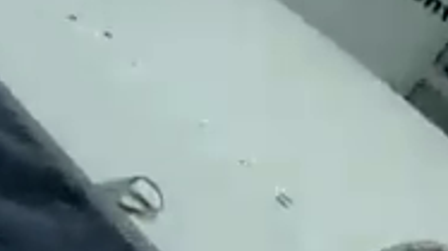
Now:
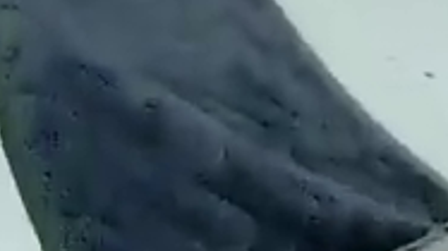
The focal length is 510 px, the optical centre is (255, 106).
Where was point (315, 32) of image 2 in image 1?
out of view
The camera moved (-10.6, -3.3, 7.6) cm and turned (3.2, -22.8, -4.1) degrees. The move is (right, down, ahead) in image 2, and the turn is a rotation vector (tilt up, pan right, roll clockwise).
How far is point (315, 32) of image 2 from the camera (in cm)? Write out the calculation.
Match in image 1: out of view, so can't triangulate
Depth by eye ≈ 33.0 cm
